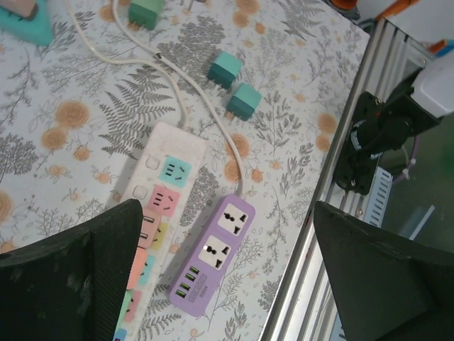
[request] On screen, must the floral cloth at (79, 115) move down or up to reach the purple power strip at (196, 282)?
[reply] down
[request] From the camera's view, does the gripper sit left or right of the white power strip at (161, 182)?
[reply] right
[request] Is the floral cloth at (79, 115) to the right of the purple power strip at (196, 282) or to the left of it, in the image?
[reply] left
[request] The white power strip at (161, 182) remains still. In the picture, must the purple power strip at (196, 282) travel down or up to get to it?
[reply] up
